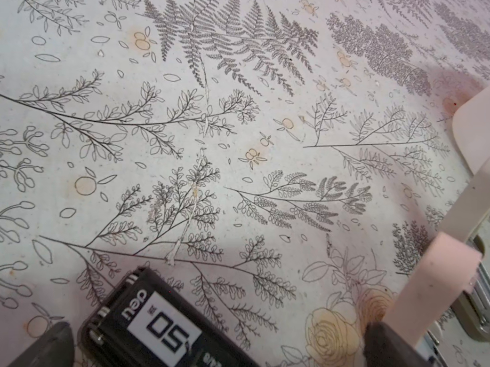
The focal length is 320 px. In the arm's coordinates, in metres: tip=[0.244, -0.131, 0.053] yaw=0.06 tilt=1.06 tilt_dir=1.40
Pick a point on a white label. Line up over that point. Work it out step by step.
White label: at (169, 341)
Spot straight below the gripper: (202, 343)
Error right in the image ≈ -0.010 m
Error up in the image ≈ 0.001 m
Image right, in the arm's axes = (cos(yaw), sin(yaw)) = (cos(0.06), sin(0.06)) = (0.998, 0.060)
Image up, in the arm's axes = (-sin(yaw), cos(yaw)) = (-0.060, 0.998)
Move = error right × image right + error up × image up = -0.010 × (0.998, 0.060) + 0.001 × (-0.060, 0.998) = (-0.010, 0.000) m
Goal = tip + move = (0.244, -0.131) + (-0.010, 0.000) = (0.234, -0.131) m
Distance to move = √((-0.010)² + 0.000²) = 0.010 m
Lined up before the move (within 0.02 m)? 0.010 < 0.02, so yes
